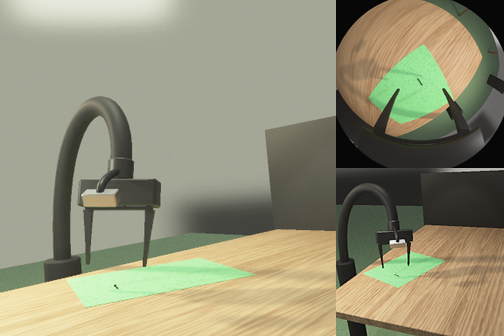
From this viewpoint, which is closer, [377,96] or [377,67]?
[377,67]

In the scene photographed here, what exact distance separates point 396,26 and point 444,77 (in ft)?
0.73

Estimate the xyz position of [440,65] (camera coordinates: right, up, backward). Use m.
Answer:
(0.061, 0.054, -0.148)

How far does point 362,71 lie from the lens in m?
0.13

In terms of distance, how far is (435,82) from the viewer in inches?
6.60

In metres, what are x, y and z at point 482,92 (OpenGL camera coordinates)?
(2.498, -0.330, -1.179)

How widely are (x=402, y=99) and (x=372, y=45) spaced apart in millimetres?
222

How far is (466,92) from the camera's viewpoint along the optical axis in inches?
41.26

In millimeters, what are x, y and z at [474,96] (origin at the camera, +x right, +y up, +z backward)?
(1783, -408, -1166)

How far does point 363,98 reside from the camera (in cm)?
18.2

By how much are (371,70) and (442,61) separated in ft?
0.77

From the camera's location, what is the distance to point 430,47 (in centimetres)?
12.7

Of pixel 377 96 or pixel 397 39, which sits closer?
pixel 397 39

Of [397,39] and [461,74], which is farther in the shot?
[461,74]

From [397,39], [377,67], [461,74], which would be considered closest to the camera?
[397,39]

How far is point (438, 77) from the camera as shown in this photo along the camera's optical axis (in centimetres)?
16.1

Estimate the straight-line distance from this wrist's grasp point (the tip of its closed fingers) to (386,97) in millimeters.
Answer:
142

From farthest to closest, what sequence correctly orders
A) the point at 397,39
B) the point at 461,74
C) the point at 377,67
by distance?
the point at 461,74, the point at 377,67, the point at 397,39

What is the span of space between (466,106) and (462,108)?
0.663ft

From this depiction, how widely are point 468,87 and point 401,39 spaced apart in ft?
4.97

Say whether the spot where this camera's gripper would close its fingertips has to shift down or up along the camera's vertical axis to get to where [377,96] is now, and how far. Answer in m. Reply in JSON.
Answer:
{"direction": "down", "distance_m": 0.038}

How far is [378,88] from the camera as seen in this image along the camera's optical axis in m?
0.16

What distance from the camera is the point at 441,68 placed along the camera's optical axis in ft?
0.50

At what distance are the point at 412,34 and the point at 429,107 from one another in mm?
258

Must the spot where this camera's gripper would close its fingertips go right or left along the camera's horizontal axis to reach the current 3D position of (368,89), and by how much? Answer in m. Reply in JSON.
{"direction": "left", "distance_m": 0.224}

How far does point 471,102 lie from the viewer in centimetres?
127.6

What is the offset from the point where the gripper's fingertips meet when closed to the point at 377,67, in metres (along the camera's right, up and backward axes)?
(-0.136, 0.066, -0.007)
